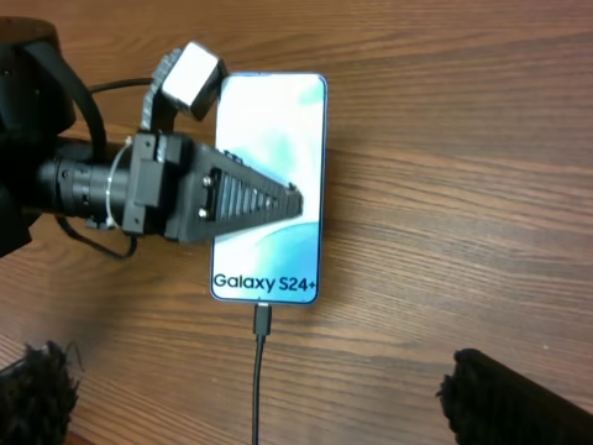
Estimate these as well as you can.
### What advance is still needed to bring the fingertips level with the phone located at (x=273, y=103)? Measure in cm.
Roughly 22.5 cm ahead of the tips.

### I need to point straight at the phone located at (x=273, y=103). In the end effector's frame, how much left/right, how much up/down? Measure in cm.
The gripper should go 0.2 cm to the right and 2.8 cm up.

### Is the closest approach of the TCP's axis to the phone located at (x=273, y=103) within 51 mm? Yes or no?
yes

